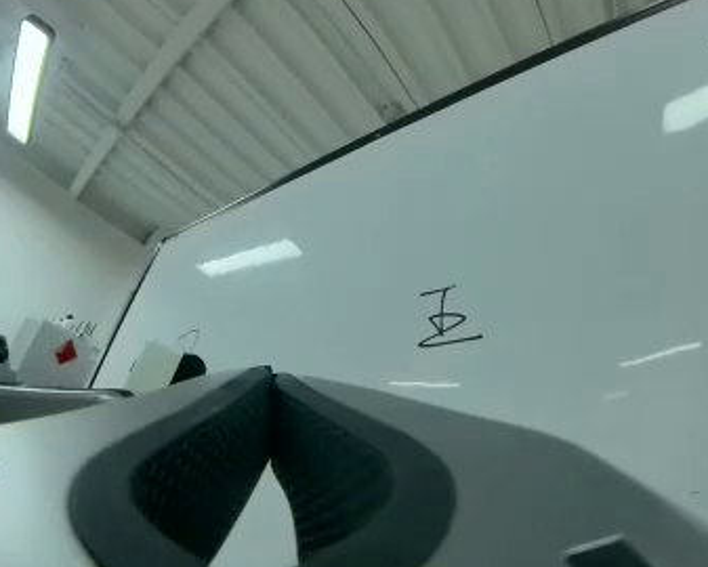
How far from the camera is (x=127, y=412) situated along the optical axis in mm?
68

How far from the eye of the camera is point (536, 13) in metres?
1.034

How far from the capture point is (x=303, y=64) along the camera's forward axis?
131.4 centimetres

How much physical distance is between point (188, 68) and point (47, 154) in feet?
6.388

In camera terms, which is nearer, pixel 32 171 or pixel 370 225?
pixel 370 225

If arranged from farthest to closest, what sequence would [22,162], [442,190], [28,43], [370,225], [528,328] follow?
1. [22,162]
2. [28,43]
3. [370,225]
4. [442,190]
5. [528,328]

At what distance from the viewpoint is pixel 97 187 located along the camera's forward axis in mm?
2263

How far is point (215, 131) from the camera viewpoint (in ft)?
5.579

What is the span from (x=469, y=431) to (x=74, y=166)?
3303 millimetres

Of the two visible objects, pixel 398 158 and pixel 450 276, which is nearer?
pixel 450 276

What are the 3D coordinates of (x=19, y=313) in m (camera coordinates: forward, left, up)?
(1.723, 2.623, -0.401)

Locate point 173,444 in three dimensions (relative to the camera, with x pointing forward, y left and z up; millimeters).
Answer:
(66, 41, -41)

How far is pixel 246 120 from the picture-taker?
5.335ft

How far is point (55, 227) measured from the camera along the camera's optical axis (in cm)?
198.7

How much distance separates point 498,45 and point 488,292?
155.3cm

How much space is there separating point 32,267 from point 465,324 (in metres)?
3.143

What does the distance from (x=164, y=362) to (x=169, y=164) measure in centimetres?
240.3

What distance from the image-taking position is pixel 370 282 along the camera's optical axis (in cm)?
29.2

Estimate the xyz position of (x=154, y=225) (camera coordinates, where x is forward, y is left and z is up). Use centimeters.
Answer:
(272.8, 198.4, 52.7)

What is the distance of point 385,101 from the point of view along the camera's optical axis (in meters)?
1.491

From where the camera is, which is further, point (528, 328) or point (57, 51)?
point (57, 51)

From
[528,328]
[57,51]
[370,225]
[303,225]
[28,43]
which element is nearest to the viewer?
[528,328]

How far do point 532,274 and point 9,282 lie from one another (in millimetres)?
3191
